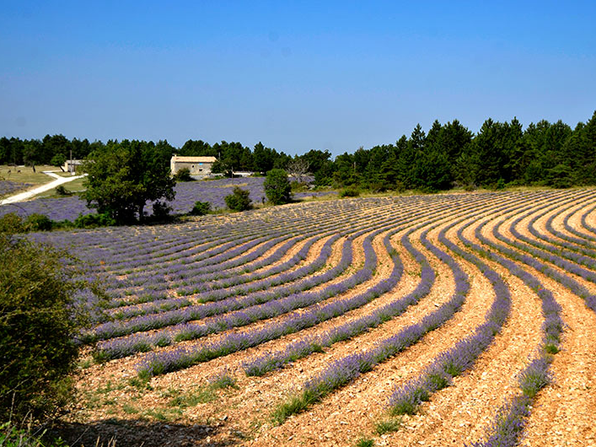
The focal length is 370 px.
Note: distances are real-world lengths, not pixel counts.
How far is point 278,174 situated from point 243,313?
46541mm

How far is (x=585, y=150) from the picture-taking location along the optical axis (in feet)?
172

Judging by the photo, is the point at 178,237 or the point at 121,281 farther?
the point at 178,237

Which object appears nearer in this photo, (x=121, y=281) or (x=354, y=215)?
(x=121, y=281)

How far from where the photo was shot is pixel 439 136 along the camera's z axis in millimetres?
73891

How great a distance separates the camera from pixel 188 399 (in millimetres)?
6719

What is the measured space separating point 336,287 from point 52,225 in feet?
110

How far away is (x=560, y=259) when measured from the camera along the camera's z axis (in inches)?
648

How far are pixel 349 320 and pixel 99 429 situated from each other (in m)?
6.76

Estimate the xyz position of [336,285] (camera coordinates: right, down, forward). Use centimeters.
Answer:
(150, 238, 1418)

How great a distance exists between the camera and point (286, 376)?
7.55 metres

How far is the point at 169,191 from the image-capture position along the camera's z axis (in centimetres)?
4259

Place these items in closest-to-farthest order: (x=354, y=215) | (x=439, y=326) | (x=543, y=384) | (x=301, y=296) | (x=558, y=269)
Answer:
(x=543, y=384) < (x=439, y=326) < (x=301, y=296) < (x=558, y=269) < (x=354, y=215)

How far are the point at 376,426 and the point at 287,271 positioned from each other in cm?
1238

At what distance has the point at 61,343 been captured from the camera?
15.8ft

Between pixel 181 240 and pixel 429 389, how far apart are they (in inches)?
923

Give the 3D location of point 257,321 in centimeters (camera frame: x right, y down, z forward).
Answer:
(-121, 294, 1110)

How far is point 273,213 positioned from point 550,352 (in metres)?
37.8

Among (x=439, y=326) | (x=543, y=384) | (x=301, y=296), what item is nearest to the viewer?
(x=543, y=384)

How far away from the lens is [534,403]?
592 cm

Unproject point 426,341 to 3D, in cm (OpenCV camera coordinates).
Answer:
(318, 292, 903)

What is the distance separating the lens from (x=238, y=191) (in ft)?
166

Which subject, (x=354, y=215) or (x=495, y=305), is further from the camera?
(x=354, y=215)
